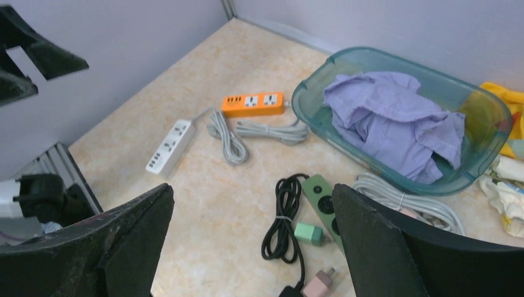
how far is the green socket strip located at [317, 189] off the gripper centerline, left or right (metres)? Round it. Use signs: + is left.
-0.11
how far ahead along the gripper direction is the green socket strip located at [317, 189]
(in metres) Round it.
0.19
